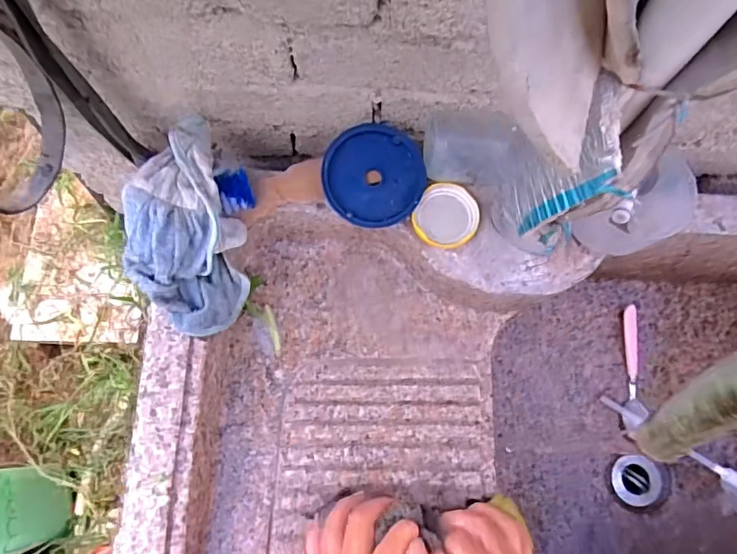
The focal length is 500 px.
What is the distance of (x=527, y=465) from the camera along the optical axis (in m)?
0.585

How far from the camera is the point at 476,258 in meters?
0.438

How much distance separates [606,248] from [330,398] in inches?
11.45

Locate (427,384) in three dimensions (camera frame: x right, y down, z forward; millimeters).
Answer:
(58, 106, 493)

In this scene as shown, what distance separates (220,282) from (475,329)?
0.837ft

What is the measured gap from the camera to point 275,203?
1.442 ft

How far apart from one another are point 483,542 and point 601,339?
1.093ft

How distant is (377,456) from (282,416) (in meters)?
0.097

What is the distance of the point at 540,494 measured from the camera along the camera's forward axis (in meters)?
0.579

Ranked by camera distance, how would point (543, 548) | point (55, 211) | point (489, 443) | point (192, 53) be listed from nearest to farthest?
point (192, 53) → point (489, 443) → point (543, 548) → point (55, 211)

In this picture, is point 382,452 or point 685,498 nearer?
point 382,452

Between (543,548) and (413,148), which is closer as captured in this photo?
(413,148)

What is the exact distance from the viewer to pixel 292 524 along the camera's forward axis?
17.36 inches

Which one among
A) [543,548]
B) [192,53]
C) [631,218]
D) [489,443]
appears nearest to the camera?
[192,53]

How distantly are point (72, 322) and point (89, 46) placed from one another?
0.908 metres

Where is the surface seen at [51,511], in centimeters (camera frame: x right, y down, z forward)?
(-65.4, 48.3, 102.7)

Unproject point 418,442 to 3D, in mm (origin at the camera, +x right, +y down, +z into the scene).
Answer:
(47, 158, 475)

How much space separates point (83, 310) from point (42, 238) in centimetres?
20.3

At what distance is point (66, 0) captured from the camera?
33.4cm

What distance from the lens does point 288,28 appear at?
0.352 meters

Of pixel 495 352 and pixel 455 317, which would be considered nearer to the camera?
pixel 455 317

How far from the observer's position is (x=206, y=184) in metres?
0.398

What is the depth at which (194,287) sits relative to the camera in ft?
1.372
